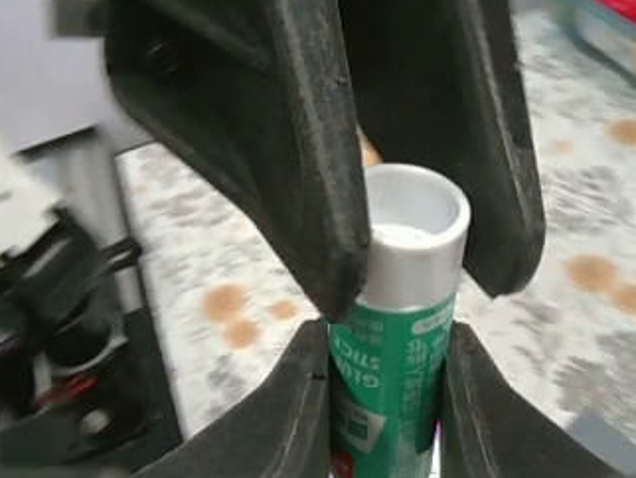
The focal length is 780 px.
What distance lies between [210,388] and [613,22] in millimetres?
481

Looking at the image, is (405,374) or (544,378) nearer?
(405,374)

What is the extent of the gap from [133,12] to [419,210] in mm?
67

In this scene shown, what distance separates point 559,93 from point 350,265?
707mm

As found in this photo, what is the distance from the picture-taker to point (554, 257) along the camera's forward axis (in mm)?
610

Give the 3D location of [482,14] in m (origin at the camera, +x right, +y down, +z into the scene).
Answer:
(0.023, -0.032, 0.108)

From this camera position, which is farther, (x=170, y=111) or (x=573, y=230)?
(x=573, y=230)

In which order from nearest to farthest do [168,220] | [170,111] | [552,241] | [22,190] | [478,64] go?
1. [478,64]
2. [170,111]
3. [22,190]
4. [552,241]
5. [168,220]

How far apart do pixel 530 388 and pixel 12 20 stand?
1.934 ft

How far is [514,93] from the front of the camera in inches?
4.24

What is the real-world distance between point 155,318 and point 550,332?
322 mm

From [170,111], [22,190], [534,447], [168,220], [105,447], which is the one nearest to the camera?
[534,447]

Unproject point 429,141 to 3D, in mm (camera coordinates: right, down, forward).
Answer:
(17, -15, 118)

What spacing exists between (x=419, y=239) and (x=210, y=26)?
4.8 cm

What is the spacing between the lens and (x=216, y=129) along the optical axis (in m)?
0.14

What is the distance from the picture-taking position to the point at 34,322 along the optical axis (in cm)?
55.4

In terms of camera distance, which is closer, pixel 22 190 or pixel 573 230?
pixel 22 190

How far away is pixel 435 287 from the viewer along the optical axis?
4.28 inches

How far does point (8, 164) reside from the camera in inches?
20.63

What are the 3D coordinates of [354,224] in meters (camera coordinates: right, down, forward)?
(0.005, -0.002, 0.098)

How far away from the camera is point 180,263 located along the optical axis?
0.70 m

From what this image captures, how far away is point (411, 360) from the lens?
0.387ft

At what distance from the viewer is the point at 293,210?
0.11 meters
